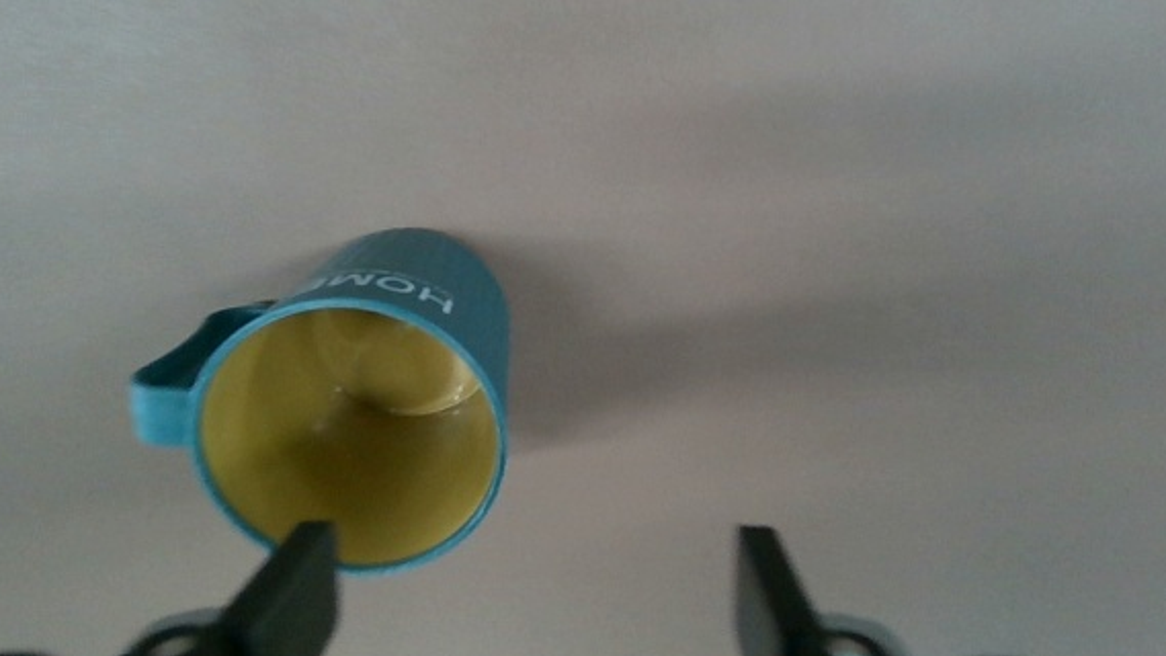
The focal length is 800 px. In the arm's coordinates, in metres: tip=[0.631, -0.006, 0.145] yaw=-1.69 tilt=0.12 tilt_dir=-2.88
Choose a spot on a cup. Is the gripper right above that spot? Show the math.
Cup: pixel (376, 386)
Spot straight below the gripper: (545, 331)
Offset right in the image: about -0.067 m
Offset up in the image: about -0.021 m
Image right, in the arm's axes = (cos(yaw), sin(yaw)) = (cos(-1.69), sin(-1.69)) = (-0.119, -0.993)
Image up, in the arm's axes = (-sin(yaw), cos(yaw)) = (0.993, -0.119)
Move = offset right * image right + offset up * image up = -0.067 * (-0.119, -0.993) + (-0.021) * (0.993, -0.119) = (-0.013, 0.069) m
Goal = tip + move = (0.631, -0.006) + (-0.013, 0.069) = (0.618, 0.063) m
Length of the move = sqrt((-0.013)^2 + 0.069^2) = 0.070 m
Lined up (within 0.02 m)? 0.070 >= 0.02, so no
